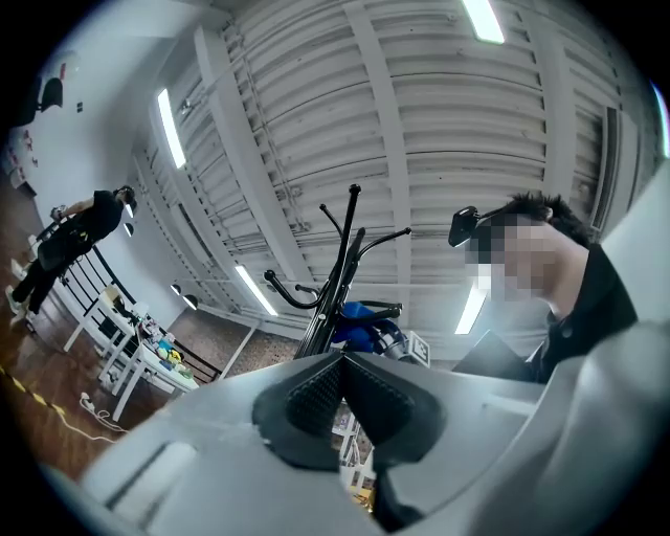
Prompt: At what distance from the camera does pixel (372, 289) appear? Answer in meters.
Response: 2.557 m

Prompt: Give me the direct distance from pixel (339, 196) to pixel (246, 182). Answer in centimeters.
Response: 113.5 cm

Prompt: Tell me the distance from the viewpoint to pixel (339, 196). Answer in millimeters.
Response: 1729 mm

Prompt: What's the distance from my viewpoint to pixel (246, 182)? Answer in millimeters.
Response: 1557 mm

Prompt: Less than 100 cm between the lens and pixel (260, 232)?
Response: no

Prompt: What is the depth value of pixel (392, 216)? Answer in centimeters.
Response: 170.4 cm

